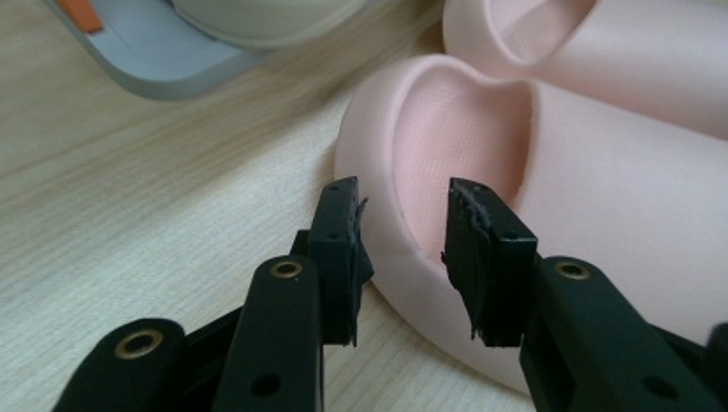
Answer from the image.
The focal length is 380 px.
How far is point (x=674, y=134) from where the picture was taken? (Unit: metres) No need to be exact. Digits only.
0.13
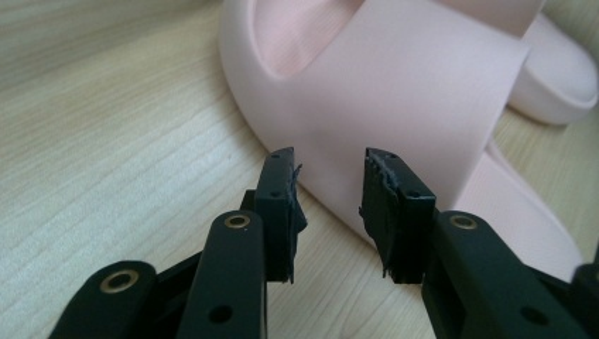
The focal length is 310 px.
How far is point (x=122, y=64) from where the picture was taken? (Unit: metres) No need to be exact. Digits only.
0.15
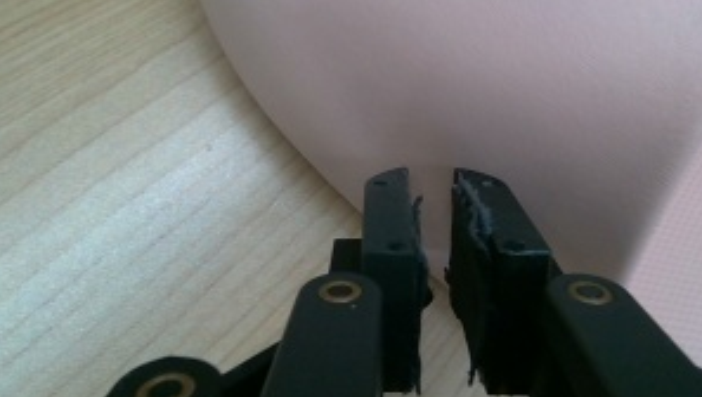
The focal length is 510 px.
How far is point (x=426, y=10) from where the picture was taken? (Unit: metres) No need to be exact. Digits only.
0.08
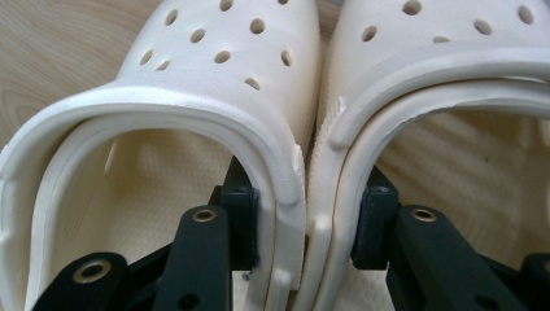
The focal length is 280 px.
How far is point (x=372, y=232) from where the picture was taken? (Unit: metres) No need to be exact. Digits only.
0.08
